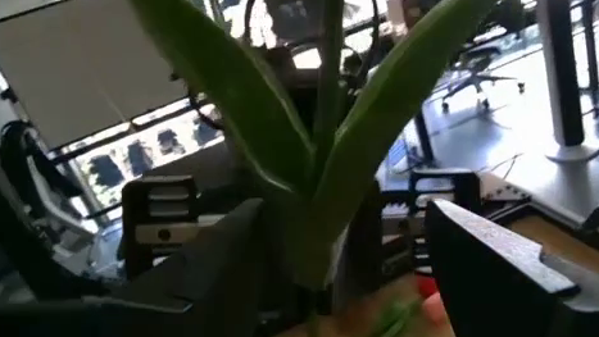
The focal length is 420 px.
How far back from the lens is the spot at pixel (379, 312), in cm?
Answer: ~64.4 cm
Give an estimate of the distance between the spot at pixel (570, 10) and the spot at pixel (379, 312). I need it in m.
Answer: ~2.144 m
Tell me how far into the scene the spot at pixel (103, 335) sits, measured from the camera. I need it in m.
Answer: ~0.037 m
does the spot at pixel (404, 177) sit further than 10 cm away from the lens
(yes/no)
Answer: yes
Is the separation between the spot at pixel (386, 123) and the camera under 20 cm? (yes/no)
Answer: yes
